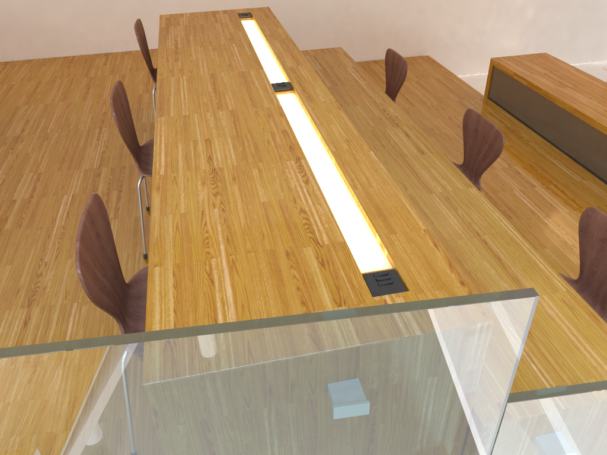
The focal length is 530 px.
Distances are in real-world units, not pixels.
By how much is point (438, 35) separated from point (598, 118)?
2.59 meters

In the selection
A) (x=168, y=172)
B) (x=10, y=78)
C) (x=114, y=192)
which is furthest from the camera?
(x=10, y=78)

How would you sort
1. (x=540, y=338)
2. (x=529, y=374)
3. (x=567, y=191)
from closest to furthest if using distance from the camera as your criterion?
1. (x=529, y=374)
2. (x=540, y=338)
3. (x=567, y=191)

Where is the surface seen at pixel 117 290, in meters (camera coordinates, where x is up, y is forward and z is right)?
(-0.18, 1.49, -0.52)

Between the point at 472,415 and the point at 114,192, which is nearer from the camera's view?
the point at 472,415

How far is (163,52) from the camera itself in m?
2.89

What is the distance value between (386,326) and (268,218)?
634 millimetres

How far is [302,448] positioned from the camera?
116 centimetres

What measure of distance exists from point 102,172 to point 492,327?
102 inches

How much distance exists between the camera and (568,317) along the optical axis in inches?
62.7

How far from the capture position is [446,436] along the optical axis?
1.21 m

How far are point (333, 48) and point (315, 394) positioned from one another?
332 cm

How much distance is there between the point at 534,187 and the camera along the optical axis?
3.38 m

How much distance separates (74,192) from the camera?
2.86 meters

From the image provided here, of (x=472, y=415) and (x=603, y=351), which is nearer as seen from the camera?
(x=472, y=415)

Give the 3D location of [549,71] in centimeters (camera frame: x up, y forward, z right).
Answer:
(123, 417, 195)

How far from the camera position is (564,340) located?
152cm

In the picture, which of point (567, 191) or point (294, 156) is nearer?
point (294, 156)

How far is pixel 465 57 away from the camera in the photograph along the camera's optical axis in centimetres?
580

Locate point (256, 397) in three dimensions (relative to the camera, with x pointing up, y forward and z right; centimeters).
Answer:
(-34, 104, -9)

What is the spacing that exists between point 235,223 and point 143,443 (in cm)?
64

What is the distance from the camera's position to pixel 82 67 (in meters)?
4.64

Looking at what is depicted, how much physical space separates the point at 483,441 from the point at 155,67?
4.23 m
